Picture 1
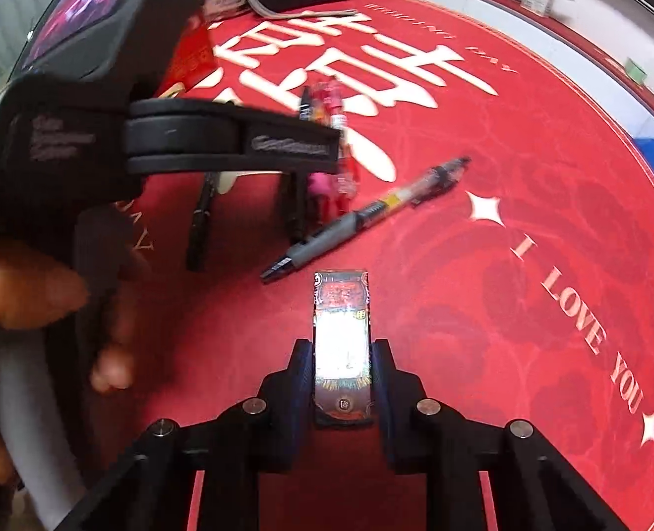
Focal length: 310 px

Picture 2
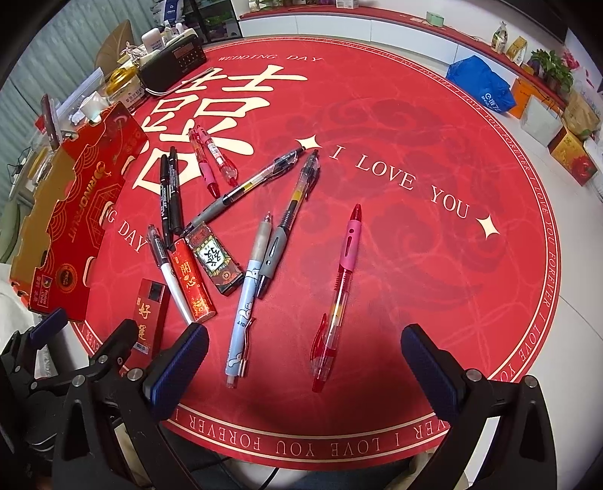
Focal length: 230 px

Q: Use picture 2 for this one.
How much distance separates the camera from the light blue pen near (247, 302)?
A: Approx. 6.3 inches.
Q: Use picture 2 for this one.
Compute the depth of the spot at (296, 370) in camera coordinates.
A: Approx. 5.8 inches.
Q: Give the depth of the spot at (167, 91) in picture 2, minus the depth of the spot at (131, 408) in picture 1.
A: 8.6 inches.
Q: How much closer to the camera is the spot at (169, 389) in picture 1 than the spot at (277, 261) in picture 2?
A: 1.9 inches.
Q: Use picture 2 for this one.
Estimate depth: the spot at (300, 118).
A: Approx. 9.4 inches.
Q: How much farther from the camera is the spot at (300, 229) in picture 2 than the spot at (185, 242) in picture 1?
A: 1.1 inches.
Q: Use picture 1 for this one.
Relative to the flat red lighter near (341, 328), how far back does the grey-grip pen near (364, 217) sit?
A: Approx. 1.2 inches.
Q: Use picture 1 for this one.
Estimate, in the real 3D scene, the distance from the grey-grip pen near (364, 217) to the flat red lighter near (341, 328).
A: Approx. 2.3 inches.
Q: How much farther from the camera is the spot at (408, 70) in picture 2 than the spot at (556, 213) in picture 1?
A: 4.5 inches.
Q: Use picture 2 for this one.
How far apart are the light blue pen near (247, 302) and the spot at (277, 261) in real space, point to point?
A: Approx. 1.5 inches.
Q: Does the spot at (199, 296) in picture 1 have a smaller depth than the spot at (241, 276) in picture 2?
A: Yes.
